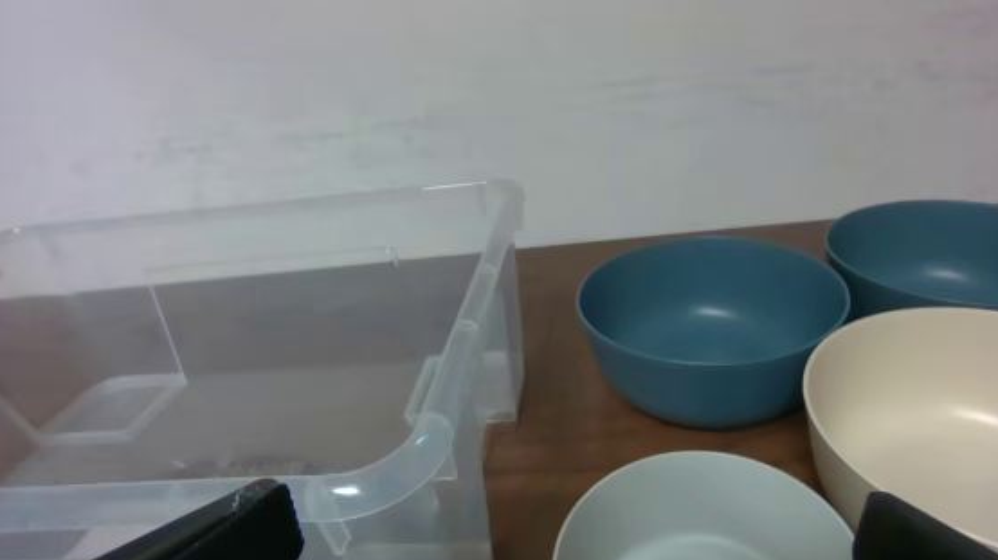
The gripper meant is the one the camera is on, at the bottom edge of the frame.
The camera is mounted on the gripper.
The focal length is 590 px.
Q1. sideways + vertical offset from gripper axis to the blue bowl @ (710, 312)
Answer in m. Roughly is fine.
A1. right: 0.11m / down: 0.11m

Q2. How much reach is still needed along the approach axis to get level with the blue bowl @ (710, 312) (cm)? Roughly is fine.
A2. 34cm

